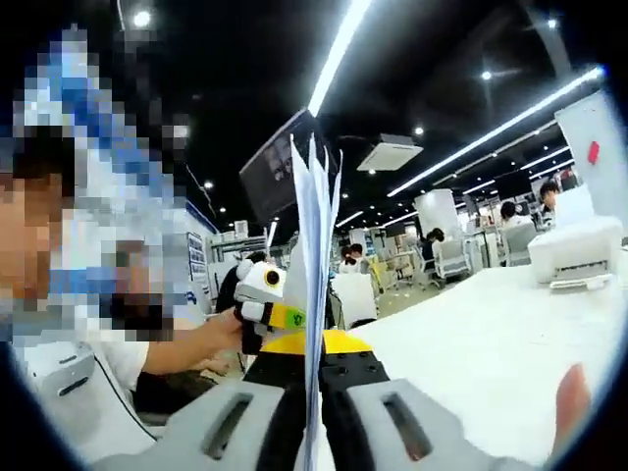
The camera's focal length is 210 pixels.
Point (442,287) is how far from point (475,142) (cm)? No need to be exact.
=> Just about 302 cm.
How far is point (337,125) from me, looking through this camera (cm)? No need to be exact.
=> Around 270 cm.
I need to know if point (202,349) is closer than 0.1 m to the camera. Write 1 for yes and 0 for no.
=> 0
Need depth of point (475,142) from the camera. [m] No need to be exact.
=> Roughly 2.94 m from the viewpoint.
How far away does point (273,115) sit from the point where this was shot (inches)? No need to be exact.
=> Looks like 90 in.
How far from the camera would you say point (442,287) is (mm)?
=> Point (442,287) sits about 3118 mm away.
